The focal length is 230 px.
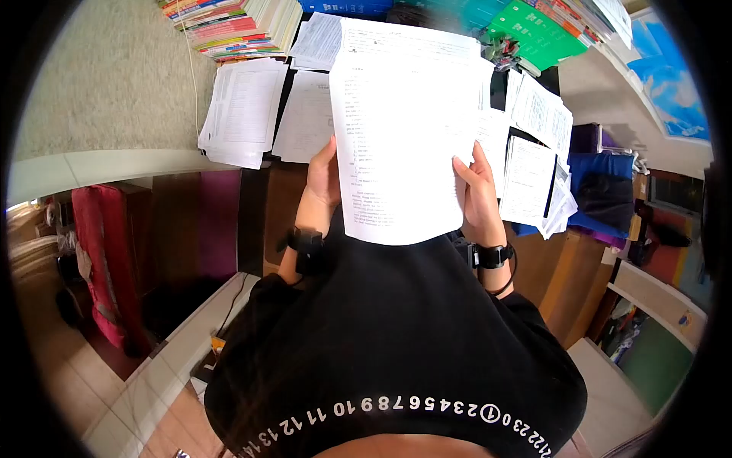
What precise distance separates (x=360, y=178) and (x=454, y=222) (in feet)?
0.57

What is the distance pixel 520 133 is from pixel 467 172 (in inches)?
22.56

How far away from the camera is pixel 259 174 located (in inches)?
56.98

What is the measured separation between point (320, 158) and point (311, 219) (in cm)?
10.9

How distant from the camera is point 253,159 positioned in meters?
0.66

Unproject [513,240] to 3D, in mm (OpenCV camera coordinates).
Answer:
(1095, 141, 1447)

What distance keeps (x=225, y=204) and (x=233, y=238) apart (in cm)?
25.0

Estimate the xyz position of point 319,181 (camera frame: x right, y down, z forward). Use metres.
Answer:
(-0.063, -0.058, 0.328)

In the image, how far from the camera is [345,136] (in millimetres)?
262

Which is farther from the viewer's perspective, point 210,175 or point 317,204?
point 210,175

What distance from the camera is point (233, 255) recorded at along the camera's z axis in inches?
60.56

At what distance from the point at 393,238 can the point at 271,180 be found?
1333 mm

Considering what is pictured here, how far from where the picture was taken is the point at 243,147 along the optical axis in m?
0.64

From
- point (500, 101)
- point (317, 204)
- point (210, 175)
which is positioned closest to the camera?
point (317, 204)

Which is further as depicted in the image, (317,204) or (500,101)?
(500,101)

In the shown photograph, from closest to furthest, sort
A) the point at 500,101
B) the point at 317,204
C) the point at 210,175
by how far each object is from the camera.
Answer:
the point at 317,204
the point at 500,101
the point at 210,175

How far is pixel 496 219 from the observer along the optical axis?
0.31 metres

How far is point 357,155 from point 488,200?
0.651ft

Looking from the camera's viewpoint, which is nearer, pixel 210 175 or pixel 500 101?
pixel 500 101

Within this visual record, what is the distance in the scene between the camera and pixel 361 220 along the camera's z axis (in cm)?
30.9

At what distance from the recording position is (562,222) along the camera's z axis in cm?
96.1

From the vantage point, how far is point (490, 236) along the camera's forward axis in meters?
0.32

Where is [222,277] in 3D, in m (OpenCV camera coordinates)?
(-1.087, 0.435, 1.545)
